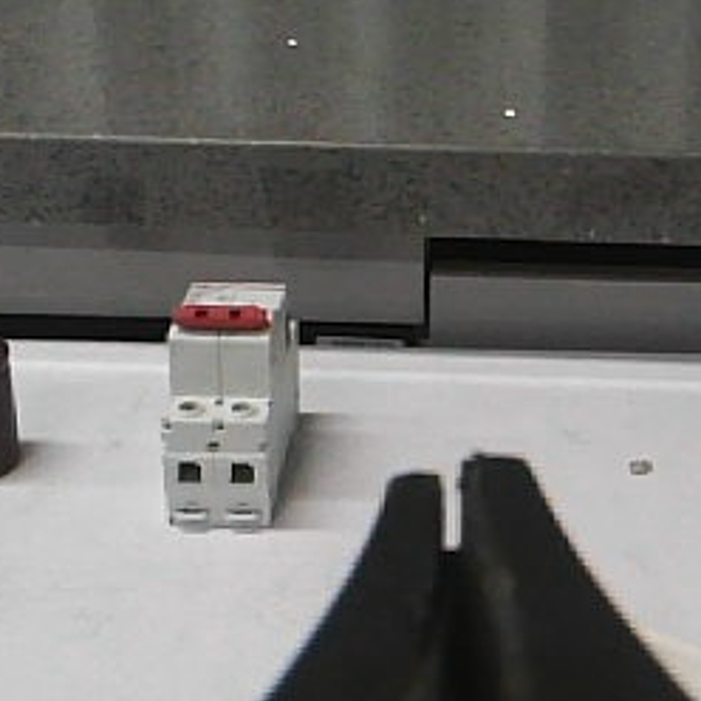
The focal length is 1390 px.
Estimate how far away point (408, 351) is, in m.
0.597
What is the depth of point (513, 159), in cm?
55.3
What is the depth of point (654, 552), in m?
0.464
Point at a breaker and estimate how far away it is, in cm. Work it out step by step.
Location: (233, 346)
Opposite edges: (230, 284), (230, 527)
Size in the image = 527 - 284 = 243 px
Real size ~ 8.3 cm
Distance = focal length * real size / size in the image = 1390 * 8.3 / 243 = 47.5 cm
